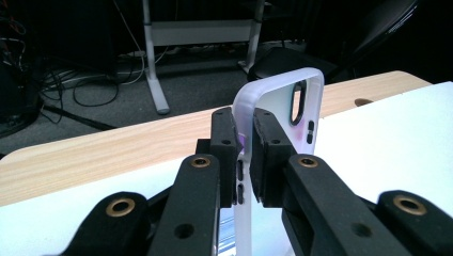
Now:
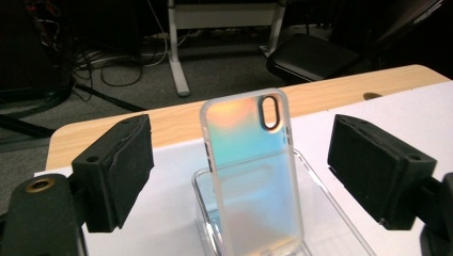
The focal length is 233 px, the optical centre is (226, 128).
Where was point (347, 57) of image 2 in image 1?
[326, 67]
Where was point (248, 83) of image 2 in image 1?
[229, 98]
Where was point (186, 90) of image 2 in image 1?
[166, 107]
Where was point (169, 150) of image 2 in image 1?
[149, 173]
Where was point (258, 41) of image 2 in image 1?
[235, 56]
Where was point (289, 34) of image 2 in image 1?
[265, 50]
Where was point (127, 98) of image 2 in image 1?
[102, 118]
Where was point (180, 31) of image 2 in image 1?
[157, 48]
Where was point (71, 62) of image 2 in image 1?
[39, 82]
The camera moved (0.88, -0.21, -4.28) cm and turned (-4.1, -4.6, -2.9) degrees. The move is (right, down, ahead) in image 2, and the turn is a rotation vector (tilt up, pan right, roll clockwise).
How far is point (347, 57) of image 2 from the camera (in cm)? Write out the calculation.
Same point in image 1: (326, 67)
Lens distortion: small
With the camera's turn undone = (326, 67) rotated by (4.1, 4.6, 2.9) degrees = (355, 52)
Parallax in x = 355 - 347 = 8 px, too small to triangulate
Depth by eye ≈ 98.9 cm
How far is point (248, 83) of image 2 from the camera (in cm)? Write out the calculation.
Same point in image 1: (229, 98)
Lens distortion: small
With the camera's turn undone = (229, 98) rotated by (4.1, 4.6, 2.9) degrees = (250, 81)
Parallax in x = 250 - 248 = 2 px, too small to triangulate
Depth by eye ≈ 158.5 cm
